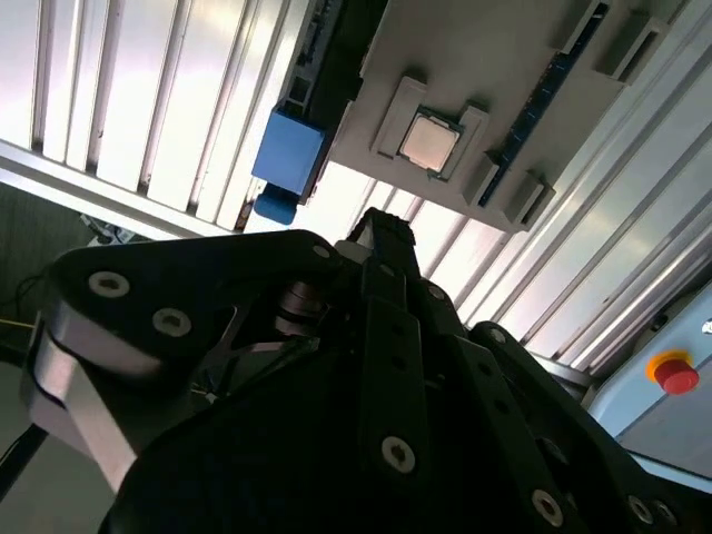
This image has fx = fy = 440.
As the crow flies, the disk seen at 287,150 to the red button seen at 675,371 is 0.372 m.
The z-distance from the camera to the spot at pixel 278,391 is 0.075 m.
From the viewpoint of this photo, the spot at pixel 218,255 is 0.093 m away.
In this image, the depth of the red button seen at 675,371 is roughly 0.359 m.
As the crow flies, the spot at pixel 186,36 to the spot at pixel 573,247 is 0.330 m.
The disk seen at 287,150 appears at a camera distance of 0.163 m.
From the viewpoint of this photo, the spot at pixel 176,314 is 0.074 m away.
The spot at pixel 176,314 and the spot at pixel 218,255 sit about 0.021 m from each other.
